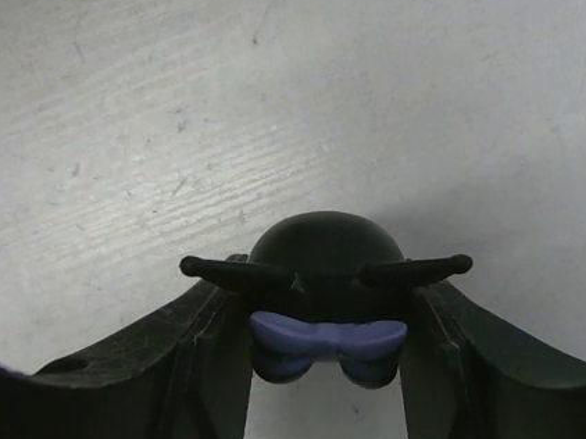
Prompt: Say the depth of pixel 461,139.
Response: About 17.0 centimeters.

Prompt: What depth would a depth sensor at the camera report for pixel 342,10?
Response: About 17.4 centimeters.

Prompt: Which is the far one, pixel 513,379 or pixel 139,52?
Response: Pixel 139,52.

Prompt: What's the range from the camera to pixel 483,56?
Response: About 17.0 centimeters.

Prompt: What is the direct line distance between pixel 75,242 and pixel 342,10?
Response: About 11.4 centimeters.

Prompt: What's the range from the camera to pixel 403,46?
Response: About 17.2 centimeters.

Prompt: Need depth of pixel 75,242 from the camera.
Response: About 17.9 centimeters.

